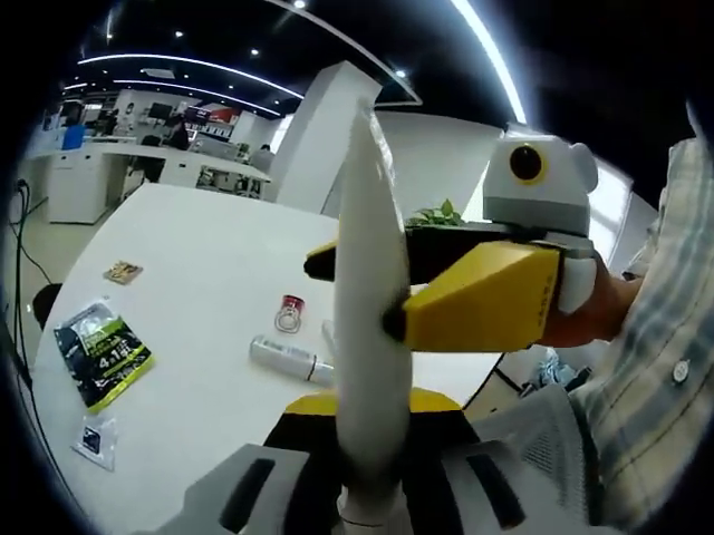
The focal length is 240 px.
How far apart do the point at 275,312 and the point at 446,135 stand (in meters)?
3.188

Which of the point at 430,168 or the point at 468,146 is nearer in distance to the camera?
the point at 468,146

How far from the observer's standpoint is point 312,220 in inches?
43.76

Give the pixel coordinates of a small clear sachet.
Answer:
(95, 437)

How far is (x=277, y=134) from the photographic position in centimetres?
466.6

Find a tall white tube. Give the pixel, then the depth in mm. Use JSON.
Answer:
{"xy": [370, 256], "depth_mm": 65}

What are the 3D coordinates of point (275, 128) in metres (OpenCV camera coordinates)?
(-2.359, -3.887, 4.725)

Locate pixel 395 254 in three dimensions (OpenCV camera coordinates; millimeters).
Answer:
(8, -8, 66)

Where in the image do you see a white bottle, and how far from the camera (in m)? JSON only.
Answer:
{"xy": [288, 356], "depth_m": 0.262}

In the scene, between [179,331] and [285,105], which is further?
[285,105]

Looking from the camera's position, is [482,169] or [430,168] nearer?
[482,169]

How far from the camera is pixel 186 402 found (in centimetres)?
16.0

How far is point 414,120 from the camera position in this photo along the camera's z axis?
9.294 feet

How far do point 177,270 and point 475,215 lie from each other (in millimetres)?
2710

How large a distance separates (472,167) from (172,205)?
9.395ft

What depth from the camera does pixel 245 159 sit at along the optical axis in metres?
3.792

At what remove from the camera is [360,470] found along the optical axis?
2.47 inches

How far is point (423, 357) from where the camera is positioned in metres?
0.439

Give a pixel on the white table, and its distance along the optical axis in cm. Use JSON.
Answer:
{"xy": [200, 240], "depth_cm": 44.7}

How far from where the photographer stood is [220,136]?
14.008ft

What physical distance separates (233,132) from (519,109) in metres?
5.995

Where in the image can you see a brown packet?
[123,271]

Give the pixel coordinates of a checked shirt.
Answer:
(647, 379)
